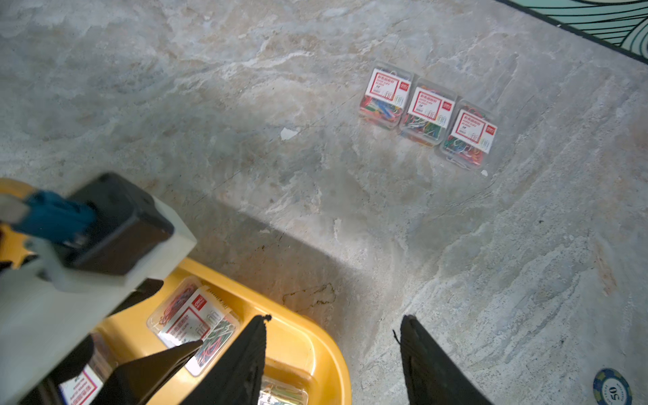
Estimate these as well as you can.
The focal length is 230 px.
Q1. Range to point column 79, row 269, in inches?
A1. 3.4 in or so.

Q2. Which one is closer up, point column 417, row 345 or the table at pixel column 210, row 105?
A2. Point column 417, row 345, by the look of it.

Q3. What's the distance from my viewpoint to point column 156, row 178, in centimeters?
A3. 25.8 cm.

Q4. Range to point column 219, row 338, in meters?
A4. It's 0.210 m away.

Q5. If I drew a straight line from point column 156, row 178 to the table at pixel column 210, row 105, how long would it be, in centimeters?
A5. They're about 10.1 cm apart.

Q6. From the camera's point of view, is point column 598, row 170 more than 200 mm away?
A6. Yep

